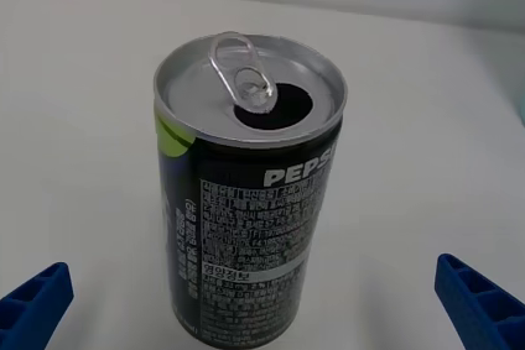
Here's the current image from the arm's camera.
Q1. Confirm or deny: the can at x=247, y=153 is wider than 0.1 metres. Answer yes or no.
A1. no

